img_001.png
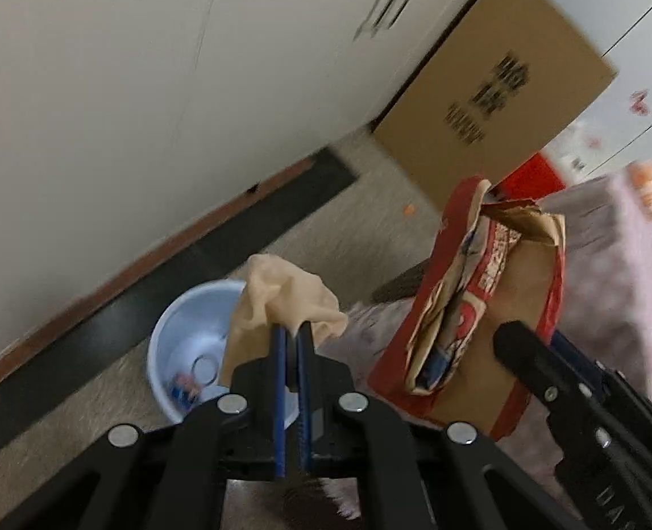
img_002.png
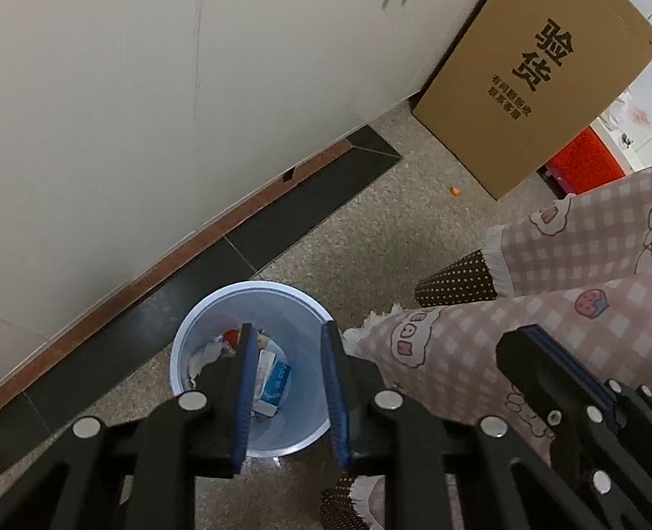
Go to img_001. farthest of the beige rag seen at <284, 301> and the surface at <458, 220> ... surface at <458, 220>
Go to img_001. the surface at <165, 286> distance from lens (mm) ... 739
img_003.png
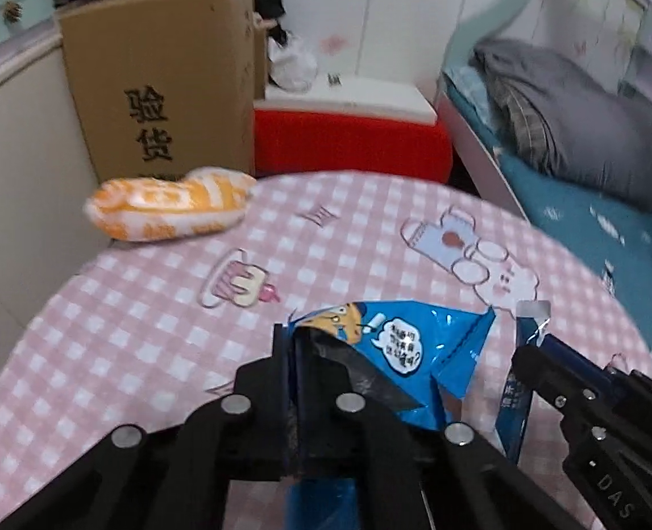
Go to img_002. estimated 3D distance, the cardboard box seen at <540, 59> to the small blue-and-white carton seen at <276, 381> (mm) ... 1064
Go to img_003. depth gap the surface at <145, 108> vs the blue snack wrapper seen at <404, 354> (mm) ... 611
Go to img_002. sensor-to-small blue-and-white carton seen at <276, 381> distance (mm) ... 657
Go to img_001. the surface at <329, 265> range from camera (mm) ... 953
